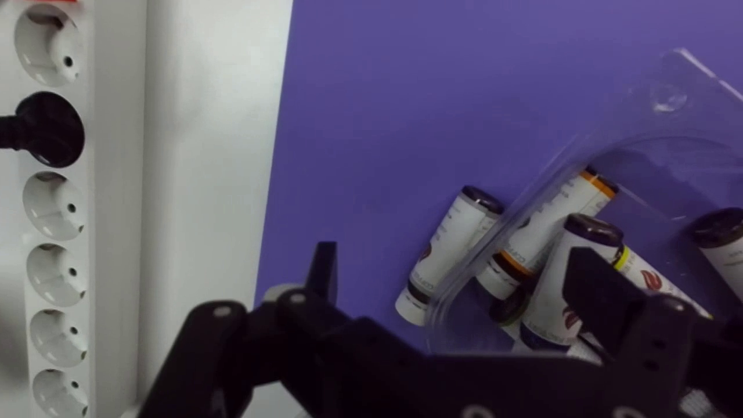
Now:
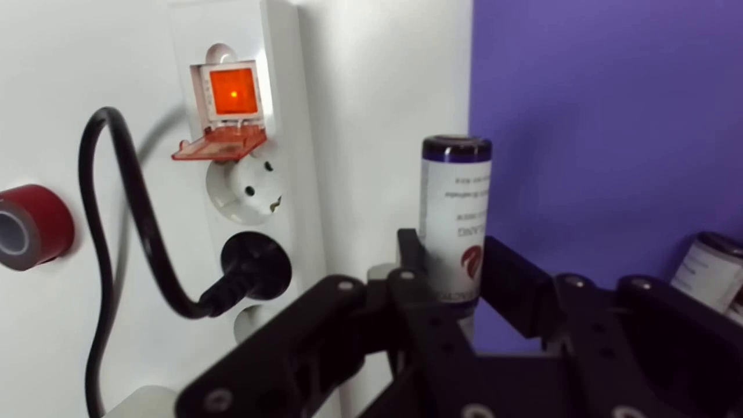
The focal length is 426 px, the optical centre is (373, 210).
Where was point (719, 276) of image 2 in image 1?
[460, 217]
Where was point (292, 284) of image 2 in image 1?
[84, 155]
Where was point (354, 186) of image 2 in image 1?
[179, 87]
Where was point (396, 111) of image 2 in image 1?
[225, 19]
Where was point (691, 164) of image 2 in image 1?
[464, 120]
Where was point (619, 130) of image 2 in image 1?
[410, 77]
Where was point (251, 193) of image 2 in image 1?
[69, 63]
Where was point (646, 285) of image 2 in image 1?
on the gripper
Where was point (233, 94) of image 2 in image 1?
out of view
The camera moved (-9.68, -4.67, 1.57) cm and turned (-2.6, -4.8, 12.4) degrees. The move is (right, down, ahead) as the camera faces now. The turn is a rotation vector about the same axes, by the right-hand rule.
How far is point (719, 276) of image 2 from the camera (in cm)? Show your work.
Same point in image 1: (460, 217)
Lens distortion: small
With the camera's turn undone = (460, 217) rotated by (2.6, 4.8, -12.4) degrees = (495, 175)
Disparity in x = 495 - 719 = -224 px
Pixels from centre = 495 - 373 = 122 px
Depth = (focal length * move right - pixels from centre * move ahead) / disparity = (426 * (-9.68) - 122 * 1.57) / (-224) = (-4123.68 - 191.54) / (-224) = -4315.22 / (-224) = 19.3 cm
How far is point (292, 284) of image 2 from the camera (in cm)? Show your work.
Same point in image 1: (84, 155)
Lens distortion: small
With the camera's turn undone = (84, 155) rotated by (2.6, 4.8, -12.4) degrees = (126, 195)
Disparity in x = 126 - 292 = -166 px
Pixels from centre = 126 - 373 = -247 px
Depth = (focal length * move right - pixels from centre * move ahead) / disparity = (426 * (-9.68) - (-247) * 1.57) / (-166) = (-4123.68 - (-387.79)) / (-166) = -3735.89 / (-166) = 22.5 cm
